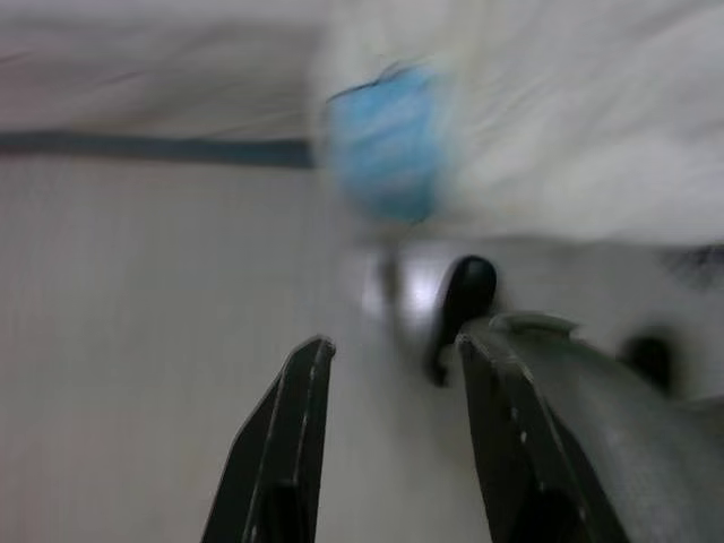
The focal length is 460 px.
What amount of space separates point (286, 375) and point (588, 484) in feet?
0.18

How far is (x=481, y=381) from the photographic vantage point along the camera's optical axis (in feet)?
0.32

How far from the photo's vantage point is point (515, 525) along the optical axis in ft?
0.26

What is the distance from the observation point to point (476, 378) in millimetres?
101

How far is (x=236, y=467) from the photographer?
7.0 cm

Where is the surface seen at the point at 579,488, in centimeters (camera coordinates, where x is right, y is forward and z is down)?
(3.2, 6.8, 3.3)

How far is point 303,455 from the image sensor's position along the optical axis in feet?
0.24

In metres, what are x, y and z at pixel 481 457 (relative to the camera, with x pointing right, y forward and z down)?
(0.024, 0.094, 0.039)

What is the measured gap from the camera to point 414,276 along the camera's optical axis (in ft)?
2.08

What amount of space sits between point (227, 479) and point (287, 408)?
0.63 inches

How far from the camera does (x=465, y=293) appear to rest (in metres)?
0.60

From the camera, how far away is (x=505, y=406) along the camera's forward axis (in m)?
0.08

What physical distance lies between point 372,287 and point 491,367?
21.70 inches

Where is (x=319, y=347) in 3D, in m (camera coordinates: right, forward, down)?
(-0.010, 0.099, 0.017)

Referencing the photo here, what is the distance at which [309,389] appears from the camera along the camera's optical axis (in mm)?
86
